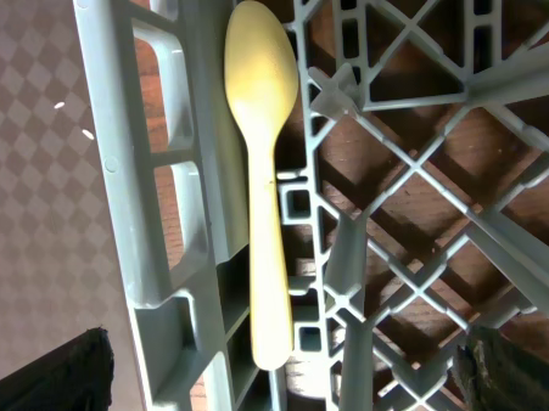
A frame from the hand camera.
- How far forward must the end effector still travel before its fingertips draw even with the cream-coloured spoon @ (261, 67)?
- 0.087 m
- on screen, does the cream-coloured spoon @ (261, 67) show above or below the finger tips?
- above
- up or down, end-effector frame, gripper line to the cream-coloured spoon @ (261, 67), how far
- up: 0.061 m
